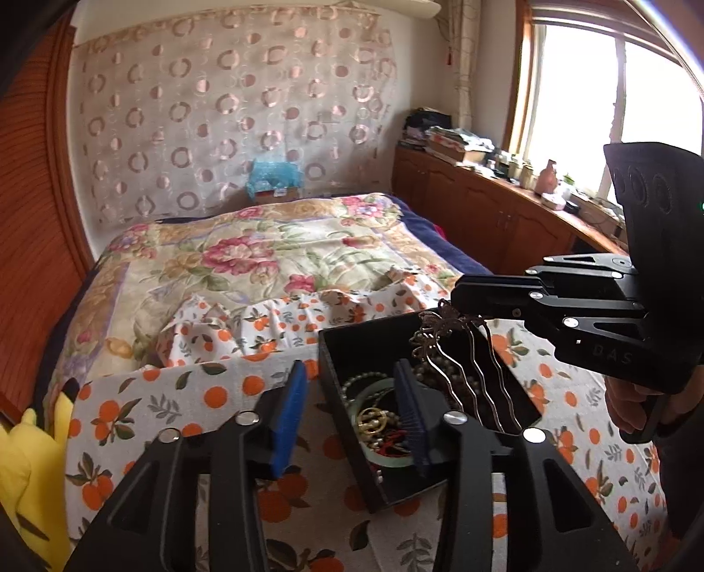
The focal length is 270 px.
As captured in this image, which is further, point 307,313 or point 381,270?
point 381,270

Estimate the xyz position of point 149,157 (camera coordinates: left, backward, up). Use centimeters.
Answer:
(132.6, -122.2, 93.3)

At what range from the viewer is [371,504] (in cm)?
13.3

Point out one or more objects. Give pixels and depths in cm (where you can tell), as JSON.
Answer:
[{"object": "hair comb", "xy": [466, 374], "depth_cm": 21.5}, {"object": "white cloth", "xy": [145, 409], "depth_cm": 17.1}, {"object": "shallow black box", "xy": [334, 352]}, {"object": "pale green bangle", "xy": [374, 389]}, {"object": "bed", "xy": [246, 255], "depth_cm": 89.2}, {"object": "yellow plush", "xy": [39, 449]}]

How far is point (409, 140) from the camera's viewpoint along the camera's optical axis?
1.854 m

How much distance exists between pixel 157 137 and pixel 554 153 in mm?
2626

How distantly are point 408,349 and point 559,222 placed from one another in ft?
4.129

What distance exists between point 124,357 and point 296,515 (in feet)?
1.986

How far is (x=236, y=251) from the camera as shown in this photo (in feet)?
2.984

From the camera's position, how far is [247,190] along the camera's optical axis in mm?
1679

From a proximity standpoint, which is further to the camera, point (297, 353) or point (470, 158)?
point (470, 158)

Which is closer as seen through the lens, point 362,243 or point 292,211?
point 362,243

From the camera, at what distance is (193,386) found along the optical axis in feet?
0.656

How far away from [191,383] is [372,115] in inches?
82.27

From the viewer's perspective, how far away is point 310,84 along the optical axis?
4.589 ft

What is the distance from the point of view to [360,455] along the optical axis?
0.441 feet

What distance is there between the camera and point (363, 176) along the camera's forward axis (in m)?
1.982

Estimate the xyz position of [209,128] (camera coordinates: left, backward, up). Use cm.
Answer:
(92.2, -131.7, 110.4)
